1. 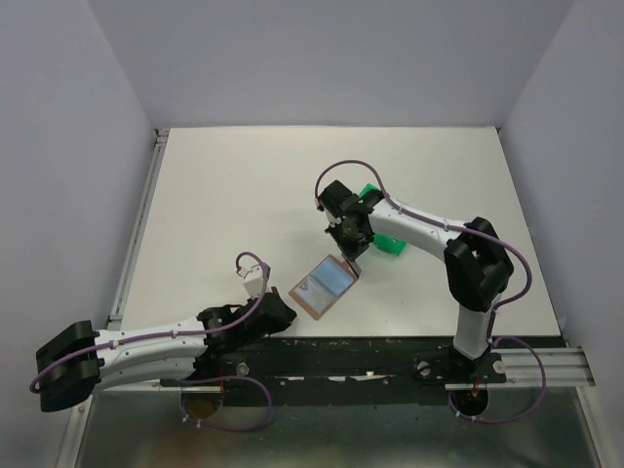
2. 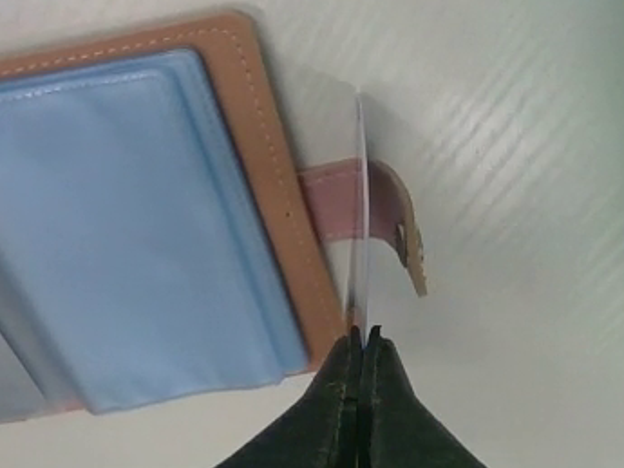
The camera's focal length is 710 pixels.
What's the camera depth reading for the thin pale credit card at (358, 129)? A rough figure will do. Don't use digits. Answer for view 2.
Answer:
Seventeen centimetres
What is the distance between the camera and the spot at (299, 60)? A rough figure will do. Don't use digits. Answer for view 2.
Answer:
Sixteen centimetres
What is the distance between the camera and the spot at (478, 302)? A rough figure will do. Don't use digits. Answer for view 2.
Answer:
Nineteen centimetres
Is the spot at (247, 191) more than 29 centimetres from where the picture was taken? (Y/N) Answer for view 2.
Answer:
N
